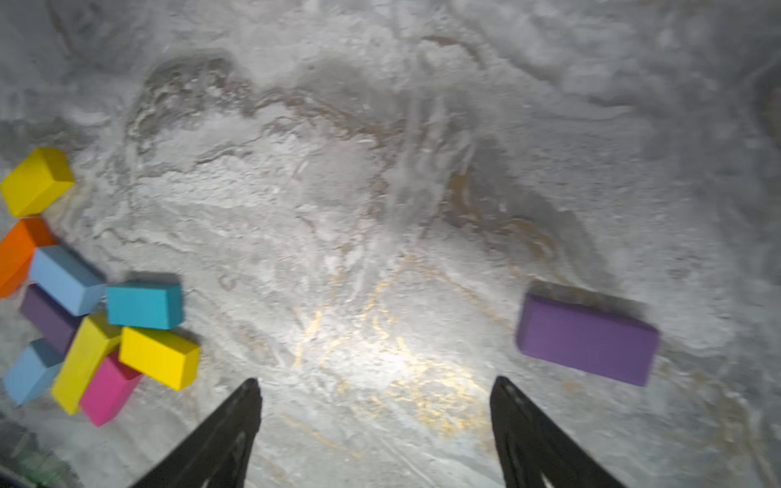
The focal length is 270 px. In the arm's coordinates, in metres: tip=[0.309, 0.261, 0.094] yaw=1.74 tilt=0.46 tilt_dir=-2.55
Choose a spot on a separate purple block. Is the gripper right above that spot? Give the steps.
Separate purple block: at (606, 344)
Spot straight below the gripper: (406, 314)
Offset right in the picture ~ 0.107 m
Offset up in the picture ~ -0.004 m
Picture right, in the arm's axes = (cos(yaw), sin(yaw)) = (cos(1.74), sin(1.74)) = (-0.168, 0.986)
Picture up, in the arm's axes = (-sin(yaw), cos(yaw)) = (-0.986, -0.168)
Move = offset right * picture right + offset up * picture up = 0.107 * (-0.168, 0.986) + (-0.004) * (-0.986, -0.168) = (-0.014, 0.106) m
Goal = tip + move = (0.309, 0.261) + (-0.014, 0.106) = (0.295, 0.367) m
Distance to move = sqrt((-0.014)**2 + 0.106**2) = 0.107 m
Lined up (within 0.02 m)? 0.107 >= 0.02, so no
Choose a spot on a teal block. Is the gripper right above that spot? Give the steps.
Teal block: at (145, 303)
Spot straight below the gripper: (406, 314)
Offset right in the picture ~ -0.198 m
Offset up in the picture ~ -0.002 m
Picture right, in the arm's axes = (cos(yaw), sin(yaw)) = (cos(1.74), sin(1.74)) = (-0.168, 0.986)
Picture up, in the arm's axes = (-sin(yaw), cos(yaw)) = (-0.986, -0.168)
Move = offset right * picture right + offset up * picture up = -0.198 * (-0.168, 0.986) + (-0.002) * (-0.986, -0.168) = (0.035, -0.195) m
Goal = tip + move = (0.309, 0.261) + (0.035, -0.195) = (0.344, 0.066) m
Distance to move = sqrt(0.035**2 + (-0.195)**2) = 0.198 m
Lined up (within 0.02 m)? 0.198 >= 0.02, so no
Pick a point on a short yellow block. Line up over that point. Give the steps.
Short yellow block: at (158, 353)
Spot straight below the gripper: (406, 314)
Offset right in the picture ~ -0.189 m
Offset up in the picture ~ -0.038 m
Picture right, in the arm's axes = (cos(yaw), sin(yaw)) = (cos(1.74), sin(1.74)) = (-0.168, 0.986)
Picture up, in the arm's axes = (-sin(yaw), cos(yaw)) = (-0.986, -0.168)
Move = offset right * picture right + offset up * picture up = -0.189 * (-0.168, 0.986) + (-0.038) * (-0.986, -0.168) = (0.069, -0.180) m
Goal = tip + move = (0.309, 0.261) + (0.069, -0.180) = (0.378, 0.081) m
Distance to move = sqrt(0.069**2 + (-0.180)**2) = 0.193 m
Lined up before moving (within 0.02 m)? 0.193 >= 0.02, so no
